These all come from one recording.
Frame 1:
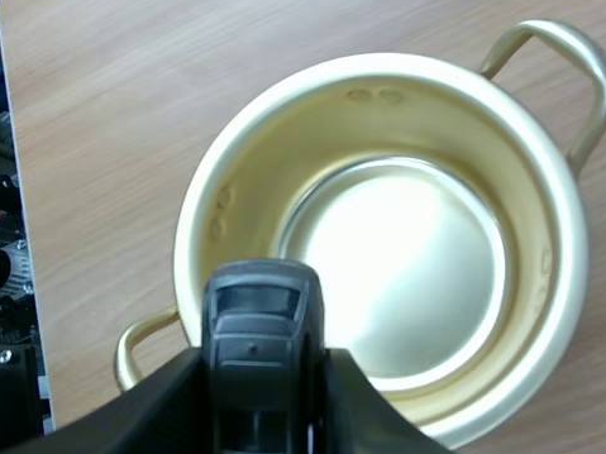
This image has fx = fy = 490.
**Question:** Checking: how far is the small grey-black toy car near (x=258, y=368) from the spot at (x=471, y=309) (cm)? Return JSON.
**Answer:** {"value_cm": 16.5}

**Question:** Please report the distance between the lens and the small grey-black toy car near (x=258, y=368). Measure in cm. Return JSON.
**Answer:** {"value_cm": 10.2}

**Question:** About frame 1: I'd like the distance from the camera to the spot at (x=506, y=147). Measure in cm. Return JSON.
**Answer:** {"value_cm": 20.2}

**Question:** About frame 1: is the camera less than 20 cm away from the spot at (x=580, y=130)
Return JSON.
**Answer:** {"value": false}

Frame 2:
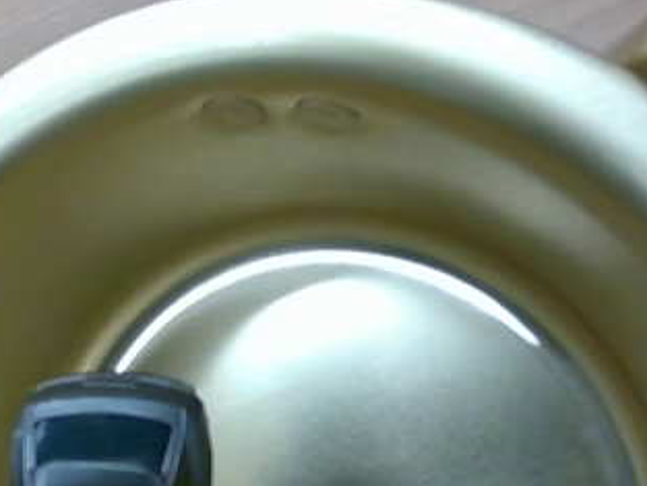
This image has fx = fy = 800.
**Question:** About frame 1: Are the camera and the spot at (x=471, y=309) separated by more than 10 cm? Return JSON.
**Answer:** {"value": true}

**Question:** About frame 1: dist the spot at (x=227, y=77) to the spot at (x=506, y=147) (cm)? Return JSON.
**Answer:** {"value_cm": 19.0}

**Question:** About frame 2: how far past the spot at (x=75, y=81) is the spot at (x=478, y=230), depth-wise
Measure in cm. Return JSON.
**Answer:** {"value_cm": 3.2}

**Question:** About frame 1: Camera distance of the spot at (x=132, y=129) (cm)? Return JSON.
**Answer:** {"value_cm": 33.5}

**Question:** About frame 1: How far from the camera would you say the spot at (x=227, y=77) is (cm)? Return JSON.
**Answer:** {"value_cm": 32.1}

